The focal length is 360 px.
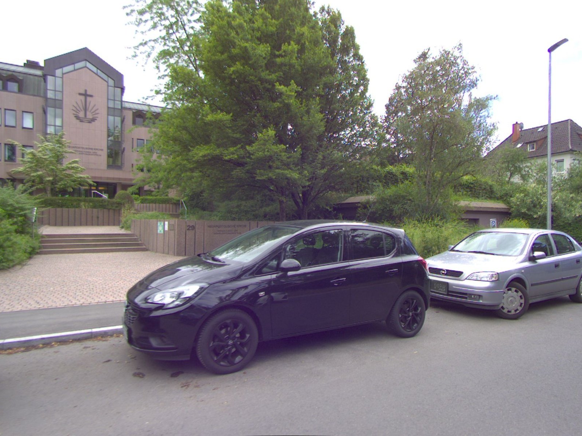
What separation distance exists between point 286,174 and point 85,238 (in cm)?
783

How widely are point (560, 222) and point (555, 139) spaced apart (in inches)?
830

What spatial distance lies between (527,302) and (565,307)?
1.94 feet

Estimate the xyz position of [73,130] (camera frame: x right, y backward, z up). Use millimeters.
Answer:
(-23900, -39415, 9257)

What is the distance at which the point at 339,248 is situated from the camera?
426cm

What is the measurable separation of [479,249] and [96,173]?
134 ft

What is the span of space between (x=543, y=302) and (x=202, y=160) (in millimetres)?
12097

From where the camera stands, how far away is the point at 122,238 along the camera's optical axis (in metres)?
14.0

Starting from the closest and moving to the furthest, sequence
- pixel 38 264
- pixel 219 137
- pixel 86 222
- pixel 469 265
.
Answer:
pixel 469 265 → pixel 38 264 → pixel 219 137 → pixel 86 222

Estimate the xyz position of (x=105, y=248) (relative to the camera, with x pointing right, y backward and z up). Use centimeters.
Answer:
(-679, -1308, -106)

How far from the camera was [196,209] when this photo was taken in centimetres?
2371

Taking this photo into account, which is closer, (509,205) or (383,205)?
(383,205)

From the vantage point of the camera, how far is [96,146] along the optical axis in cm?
4057

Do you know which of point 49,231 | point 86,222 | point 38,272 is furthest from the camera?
point 86,222

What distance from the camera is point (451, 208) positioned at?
69.3ft

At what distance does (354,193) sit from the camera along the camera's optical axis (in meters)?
23.9

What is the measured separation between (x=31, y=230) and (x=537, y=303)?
1453cm

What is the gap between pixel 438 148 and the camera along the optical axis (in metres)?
17.1

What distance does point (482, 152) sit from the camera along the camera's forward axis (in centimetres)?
1570

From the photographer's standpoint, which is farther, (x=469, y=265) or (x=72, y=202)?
(x=72, y=202)

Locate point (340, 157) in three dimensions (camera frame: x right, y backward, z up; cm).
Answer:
(252, -1819, 294)

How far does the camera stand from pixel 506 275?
5758 millimetres

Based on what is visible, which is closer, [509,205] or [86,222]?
[86,222]
